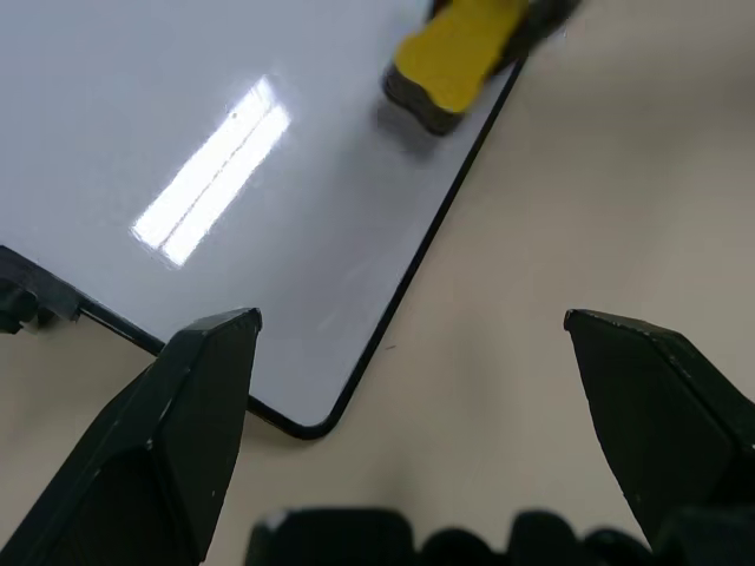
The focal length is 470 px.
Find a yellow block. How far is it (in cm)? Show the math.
Location: (450, 58)
Edge pixels: (428, 22), (496, 61)
Size in pixels = √((496 - 428)² + (61 - 22)²) = 78 px
Real size ≈ 2.8 cm
Distance = focal length · real size / size in pixels = 470 · 2.8 / 78 = 16.9 cm
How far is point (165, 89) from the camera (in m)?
0.17
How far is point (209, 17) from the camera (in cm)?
18.3
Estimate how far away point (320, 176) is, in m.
0.19
